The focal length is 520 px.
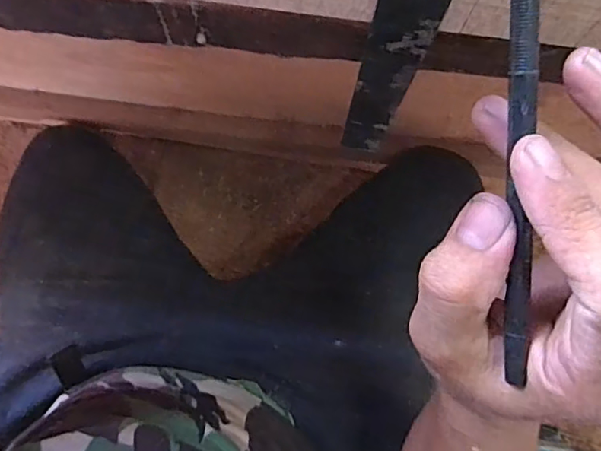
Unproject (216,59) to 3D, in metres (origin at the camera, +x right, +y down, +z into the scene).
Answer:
(-0.089, -0.174, 0.532)

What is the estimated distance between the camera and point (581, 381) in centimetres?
16.7

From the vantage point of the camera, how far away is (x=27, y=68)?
24.02 inches

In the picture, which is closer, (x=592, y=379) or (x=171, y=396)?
(x=592, y=379)

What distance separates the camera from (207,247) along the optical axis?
2.806 ft

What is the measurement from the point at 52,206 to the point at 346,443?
38.4cm

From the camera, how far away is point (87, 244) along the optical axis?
1.796ft

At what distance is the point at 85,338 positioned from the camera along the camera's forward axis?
50.7 cm

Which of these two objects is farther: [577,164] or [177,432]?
[177,432]

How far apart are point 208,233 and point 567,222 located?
736 mm

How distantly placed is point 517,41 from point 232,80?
0.44m

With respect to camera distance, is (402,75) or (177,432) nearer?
(402,75)

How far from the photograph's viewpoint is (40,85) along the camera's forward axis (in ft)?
2.11

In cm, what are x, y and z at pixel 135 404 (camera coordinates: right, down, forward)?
(-12.2, 13.0, 38.9)

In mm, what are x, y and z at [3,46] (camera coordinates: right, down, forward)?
(-349, -209, 579)

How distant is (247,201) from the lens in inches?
32.99

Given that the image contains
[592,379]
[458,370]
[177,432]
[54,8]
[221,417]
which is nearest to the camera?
[592,379]

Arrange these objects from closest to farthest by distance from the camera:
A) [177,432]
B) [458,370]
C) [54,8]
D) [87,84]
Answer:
[458,370], [54,8], [177,432], [87,84]

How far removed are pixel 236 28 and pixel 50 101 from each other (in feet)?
1.69

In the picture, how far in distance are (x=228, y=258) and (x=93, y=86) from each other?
0.35 meters

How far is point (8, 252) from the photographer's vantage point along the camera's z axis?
56.6 centimetres

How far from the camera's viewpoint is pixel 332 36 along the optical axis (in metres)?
0.23

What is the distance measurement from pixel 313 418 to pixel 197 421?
137 millimetres
